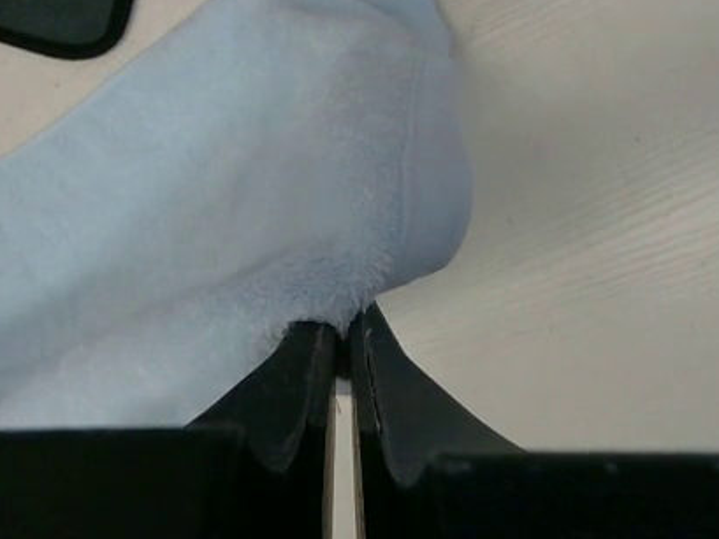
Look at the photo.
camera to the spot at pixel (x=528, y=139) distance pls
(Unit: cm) 35.2 centimeters
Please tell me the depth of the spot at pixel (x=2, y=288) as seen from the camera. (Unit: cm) 43.7 centimeters
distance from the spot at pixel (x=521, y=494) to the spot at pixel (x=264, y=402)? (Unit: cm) 5.8 centimeters
